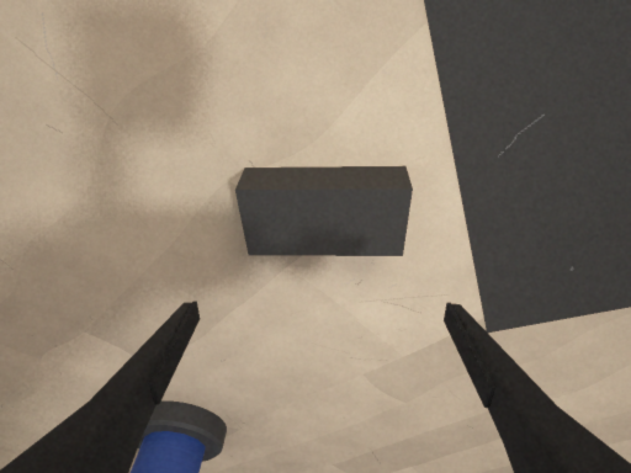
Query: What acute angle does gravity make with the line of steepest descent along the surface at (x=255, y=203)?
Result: about 90°
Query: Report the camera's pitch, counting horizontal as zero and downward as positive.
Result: about 51°
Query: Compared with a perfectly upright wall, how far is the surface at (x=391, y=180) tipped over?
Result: about 0°
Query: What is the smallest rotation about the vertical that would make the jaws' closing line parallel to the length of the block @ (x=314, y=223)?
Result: about 2°
